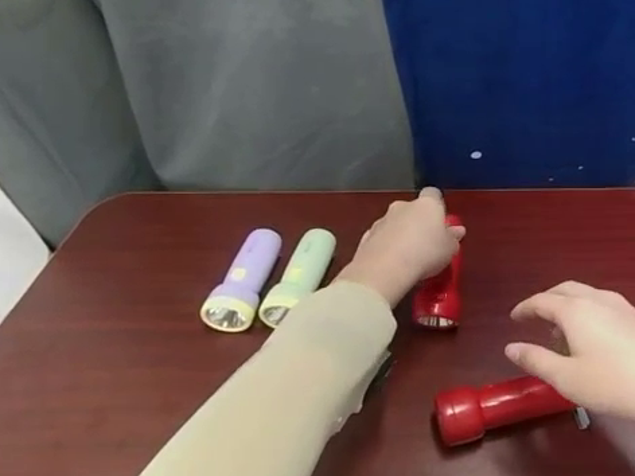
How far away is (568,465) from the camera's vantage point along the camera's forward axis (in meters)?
0.469

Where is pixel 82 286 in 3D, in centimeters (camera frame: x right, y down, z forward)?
(-22.2, 5.1, 73.5)

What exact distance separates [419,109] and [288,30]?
14.7cm

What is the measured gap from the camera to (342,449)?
0.527 m

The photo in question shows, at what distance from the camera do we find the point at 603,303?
14.44 inches

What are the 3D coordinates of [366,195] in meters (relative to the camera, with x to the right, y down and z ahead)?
(0.055, -0.054, 0.748)

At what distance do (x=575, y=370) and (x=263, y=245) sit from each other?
385 millimetres

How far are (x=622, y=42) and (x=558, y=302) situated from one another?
0.321m

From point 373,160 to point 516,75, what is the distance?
195mm

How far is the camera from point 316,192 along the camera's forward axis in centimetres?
78.4

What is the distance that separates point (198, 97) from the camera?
73.3 cm

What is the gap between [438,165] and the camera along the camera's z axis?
0.704m

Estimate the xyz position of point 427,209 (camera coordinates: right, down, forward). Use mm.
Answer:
(90, -27, 537)

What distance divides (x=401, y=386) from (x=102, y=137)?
0.514 m

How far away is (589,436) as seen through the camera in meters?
0.479

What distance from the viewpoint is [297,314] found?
0.440 metres

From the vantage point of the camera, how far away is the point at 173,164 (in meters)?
0.827
